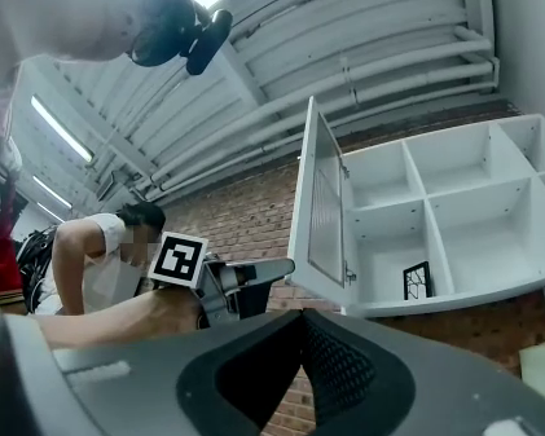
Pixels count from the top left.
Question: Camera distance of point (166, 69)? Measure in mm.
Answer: Close to 1492mm.

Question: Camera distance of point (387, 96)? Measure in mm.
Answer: Close to 1059mm.

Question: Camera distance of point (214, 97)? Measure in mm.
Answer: Close to 1697mm.

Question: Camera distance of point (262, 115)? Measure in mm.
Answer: Close to 1376mm.

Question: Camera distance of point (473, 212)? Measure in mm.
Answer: Close to 496mm.

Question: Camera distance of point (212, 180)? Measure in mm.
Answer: Close to 2171mm.

